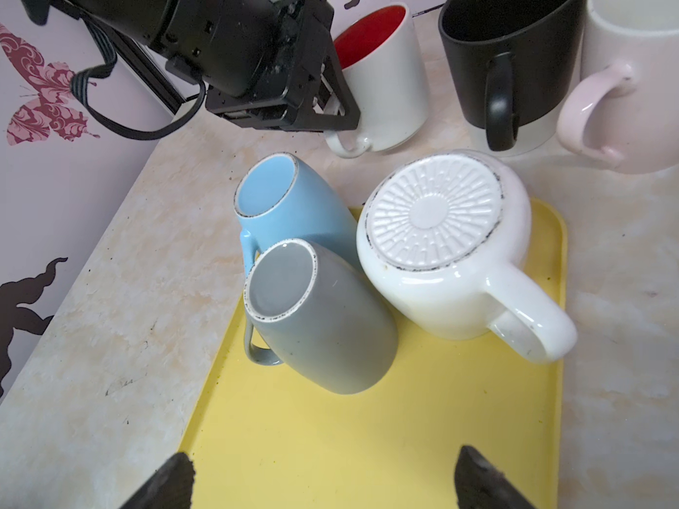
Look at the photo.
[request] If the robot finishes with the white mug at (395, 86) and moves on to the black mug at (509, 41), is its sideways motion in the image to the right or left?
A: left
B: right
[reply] B
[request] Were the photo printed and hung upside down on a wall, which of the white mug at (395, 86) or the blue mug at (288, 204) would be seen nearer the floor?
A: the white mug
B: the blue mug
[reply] A
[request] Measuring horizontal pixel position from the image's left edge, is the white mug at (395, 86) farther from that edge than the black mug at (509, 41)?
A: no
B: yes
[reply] A
